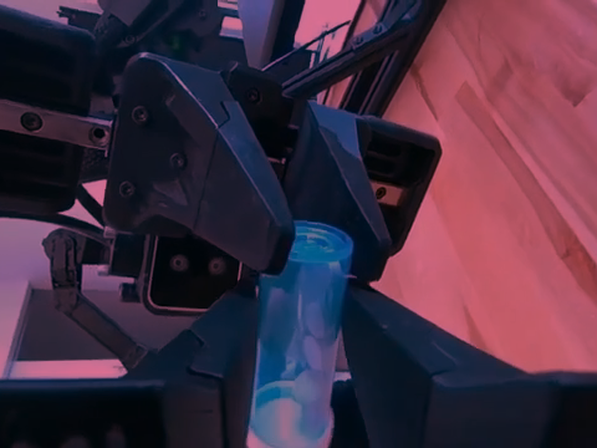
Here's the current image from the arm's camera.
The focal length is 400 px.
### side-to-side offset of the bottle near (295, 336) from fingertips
3 millimeters left.

